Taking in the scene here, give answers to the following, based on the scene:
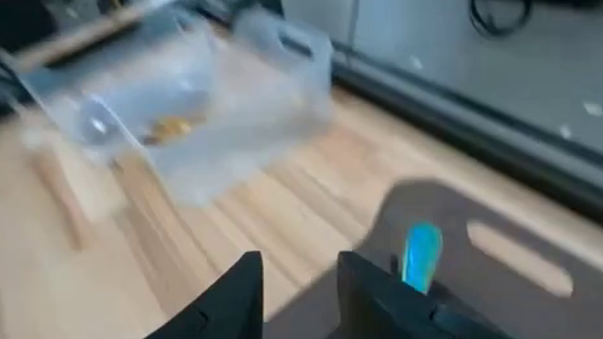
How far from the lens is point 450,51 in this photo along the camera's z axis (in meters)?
1.922

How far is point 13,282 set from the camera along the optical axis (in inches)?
13.44

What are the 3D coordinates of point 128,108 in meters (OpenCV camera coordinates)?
(-0.205, -0.072, 0.486)

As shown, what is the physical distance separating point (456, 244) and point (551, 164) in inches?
5.33

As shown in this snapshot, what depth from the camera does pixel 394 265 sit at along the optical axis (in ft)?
0.929

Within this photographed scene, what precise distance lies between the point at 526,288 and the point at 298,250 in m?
0.155

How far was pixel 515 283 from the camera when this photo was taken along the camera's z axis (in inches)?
10.17

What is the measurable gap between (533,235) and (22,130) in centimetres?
57.0

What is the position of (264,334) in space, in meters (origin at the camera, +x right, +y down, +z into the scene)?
(-0.026, 0.113, 0.281)

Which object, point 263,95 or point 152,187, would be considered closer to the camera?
point 263,95

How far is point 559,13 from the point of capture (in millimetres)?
2009

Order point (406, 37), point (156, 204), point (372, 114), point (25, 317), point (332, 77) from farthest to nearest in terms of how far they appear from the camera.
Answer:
point (406, 37)
point (332, 77)
point (372, 114)
point (156, 204)
point (25, 317)

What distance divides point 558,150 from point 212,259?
11.51 inches

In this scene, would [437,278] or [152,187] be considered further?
[152,187]

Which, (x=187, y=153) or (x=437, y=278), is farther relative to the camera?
(x=187, y=153)

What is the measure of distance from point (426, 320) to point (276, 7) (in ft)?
2.035

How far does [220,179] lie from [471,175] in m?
0.220

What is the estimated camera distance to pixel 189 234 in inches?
13.99

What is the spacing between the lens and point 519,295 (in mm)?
259

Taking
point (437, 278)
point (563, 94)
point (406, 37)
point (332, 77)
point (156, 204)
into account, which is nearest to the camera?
point (437, 278)

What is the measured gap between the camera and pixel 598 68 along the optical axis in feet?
5.570

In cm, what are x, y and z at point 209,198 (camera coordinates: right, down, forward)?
(-8.5, 2.7, 38.3)

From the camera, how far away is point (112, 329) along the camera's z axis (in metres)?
0.298
